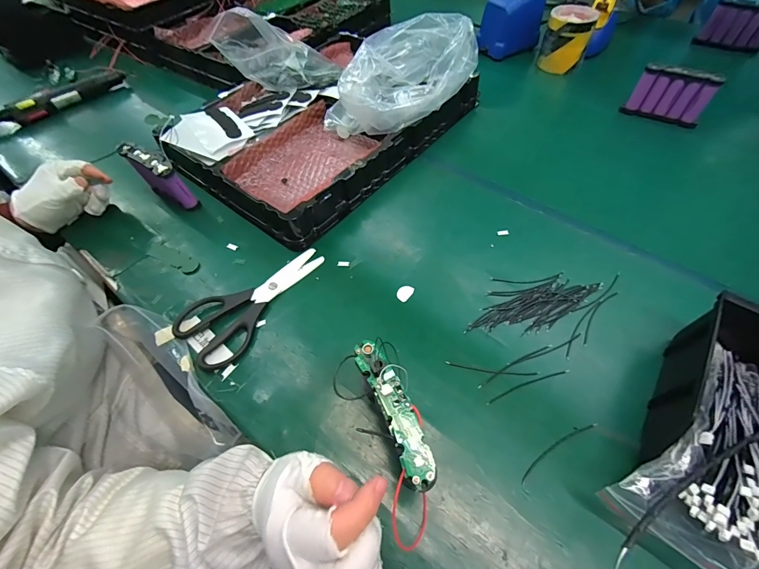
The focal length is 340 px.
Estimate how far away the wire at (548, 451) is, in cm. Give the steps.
Edge pixels: (520, 483), (594, 424)
Actual size across the view ~ 8.8 cm
Size in pixels = sqrt((594 - 520)**2 + (483 - 424)**2) = 95 px
Depth = focal length * actual size / size in pixels = 340 * 8.8 / 95 = 31.5 cm
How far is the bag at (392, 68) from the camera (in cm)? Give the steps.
Edge pixels: (324, 120), (475, 36)
Actual size across the view ~ 27.1 cm
Size in pixels = sqrt((475 - 324)**2 + (120 - 36)**2) = 173 px
Depth = focal length * actual size / size in pixels = 340 * 27.1 / 173 = 53.3 cm
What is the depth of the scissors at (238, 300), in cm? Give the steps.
Edge pixels: (314, 248), (198, 365)
Actual size across the view ~ 20.3 cm
Size in pixels = sqrt((314 - 198)**2 + (365 - 248)**2) = 165 px
Depth = focal length * actual size / size in pixels = 340 * 20.3 / 165 = 41.8 cm
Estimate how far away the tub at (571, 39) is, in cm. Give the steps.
Edge pixels: (578, 4), (555, 74)
Actual size across the view ~ 15.2 cm
Size in pixels = sqrt((578 - 555)**2 + (74 - 4)**2) = 74 px
Depth = focal length * actual size / size in pixels = 340 * 15.2 / 74 = 69.8 cm
